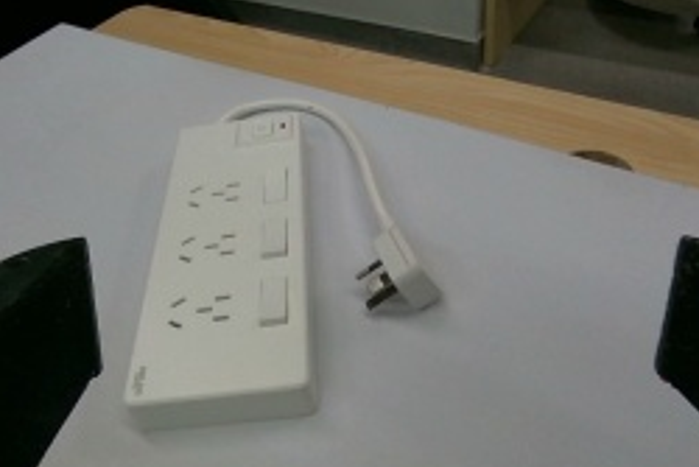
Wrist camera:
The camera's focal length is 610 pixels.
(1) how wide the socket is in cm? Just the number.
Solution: 8.7
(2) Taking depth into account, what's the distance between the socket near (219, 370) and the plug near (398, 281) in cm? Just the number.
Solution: 9.4
